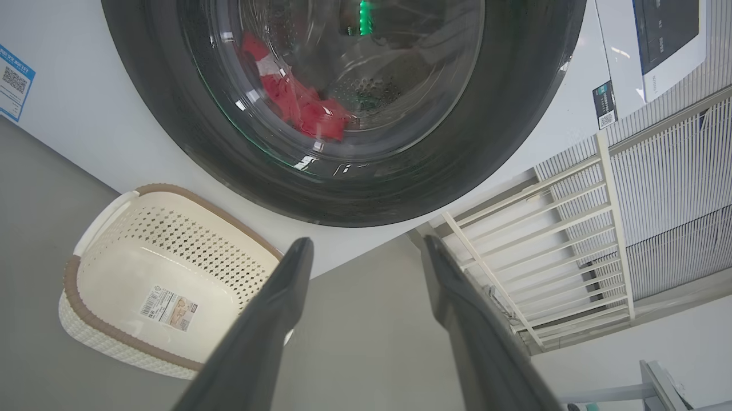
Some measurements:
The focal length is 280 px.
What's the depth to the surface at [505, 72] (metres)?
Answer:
0.30 metres
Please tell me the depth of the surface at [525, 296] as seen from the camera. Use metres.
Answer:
1.72 metres
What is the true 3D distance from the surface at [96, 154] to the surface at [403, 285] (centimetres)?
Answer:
105 centimetres
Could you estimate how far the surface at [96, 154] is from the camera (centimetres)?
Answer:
40 centimetres
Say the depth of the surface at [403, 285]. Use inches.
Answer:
46 inches
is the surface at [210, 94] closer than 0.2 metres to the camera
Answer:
no
